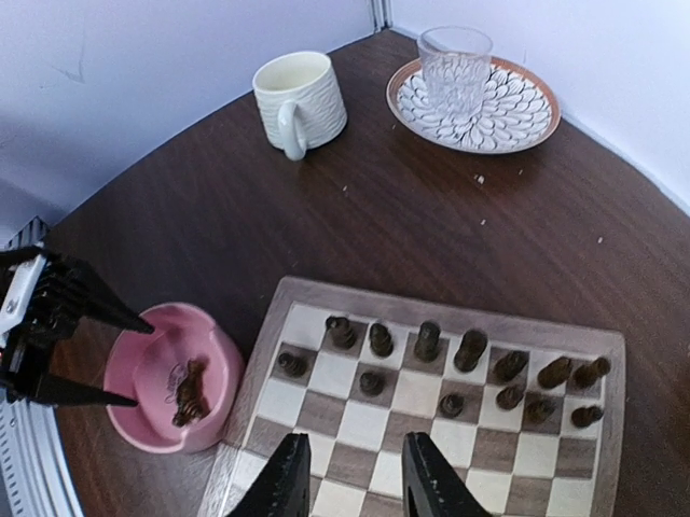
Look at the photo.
(1) Which is the closer of the two, the surface at (261, 89) or the surface at (623, 455)?
a) the surface at (261, 89)
b) the surface at (623, 455)
Solution: b
(2) the surface at (575, 360) vs the surface at (395, 212), which is further away
a) the surface at (395, 212)
b) the surface at (575, 360)
Solution: a
(3) is the surface at (317, 213) further away than 200 mm from cam
a) No
b) Yes
Solution: b
(4) From where this photo was taken, how far away is the surface at (479, 81)?
a) 1114 mm
b) 1990 mm
c) 624 mm
d) 350 mm
Solution: d
(5) Distance of the surface at (111, 16) from the lens?
a) 354 mm
b) 175 mm
Solution: a
(6) I'd like to know the distance between the surface at (395, 212) and the surface at (479, 81).
a) 105 mm
b) 176 mm
Solution: b
